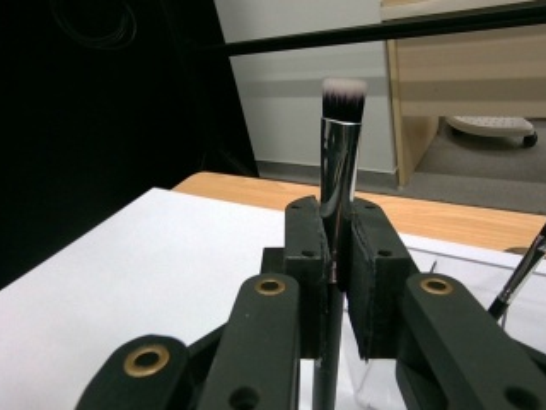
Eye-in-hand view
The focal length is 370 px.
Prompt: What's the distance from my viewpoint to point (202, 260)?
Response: 441 millimetres

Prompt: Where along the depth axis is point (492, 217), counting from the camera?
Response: 405 millimetres

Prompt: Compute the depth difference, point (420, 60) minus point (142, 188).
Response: -307 millimetres

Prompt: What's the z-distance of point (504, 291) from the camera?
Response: 193 millimetres

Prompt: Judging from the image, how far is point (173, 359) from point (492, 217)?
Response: 438 millimetres

